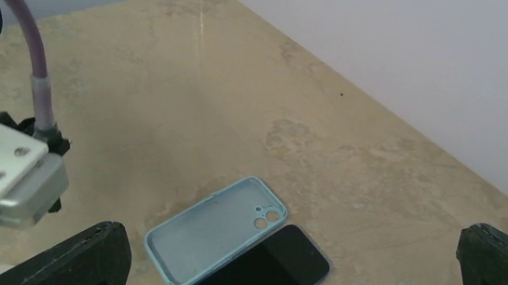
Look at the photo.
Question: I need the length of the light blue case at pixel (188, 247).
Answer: Roughly 6.0 in.

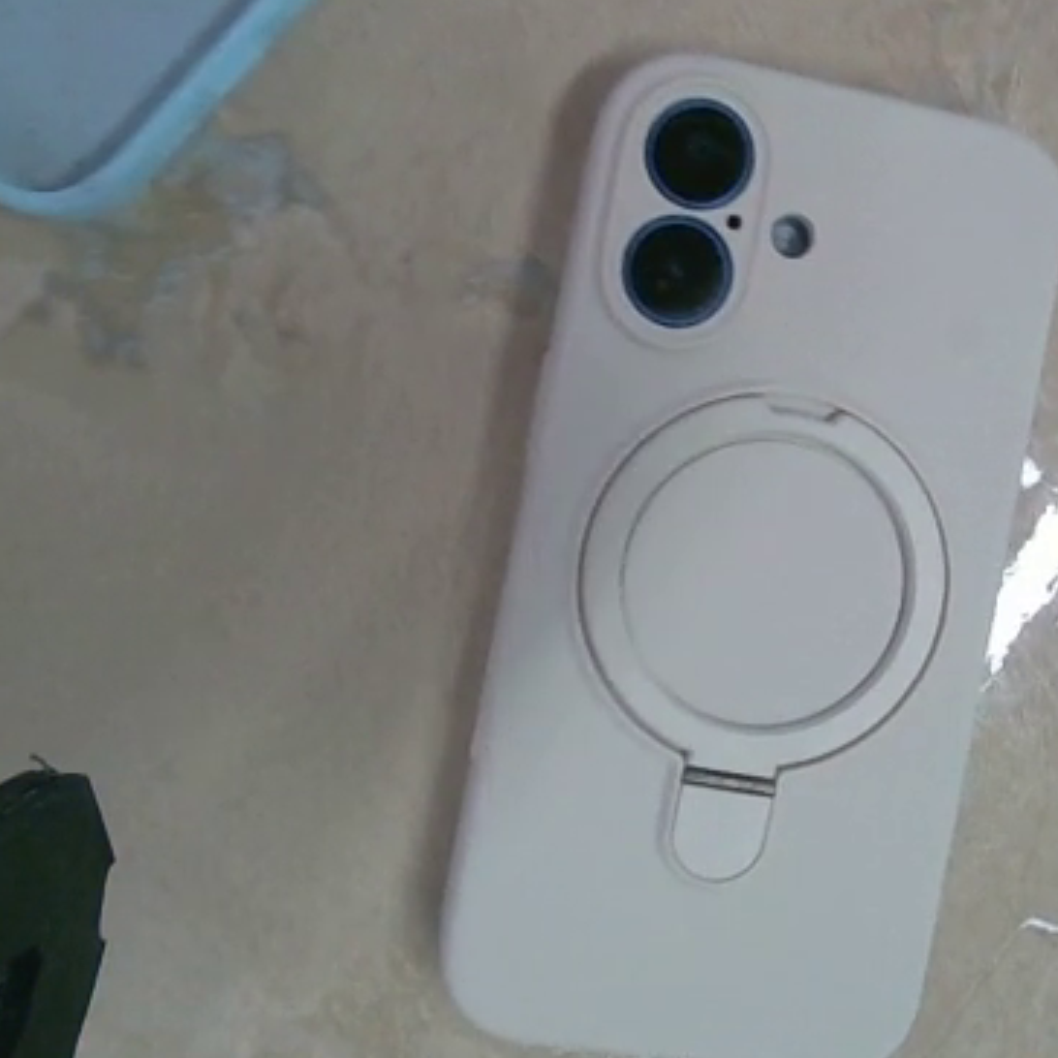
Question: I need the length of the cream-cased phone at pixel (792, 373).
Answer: Roughly 6.0 in.

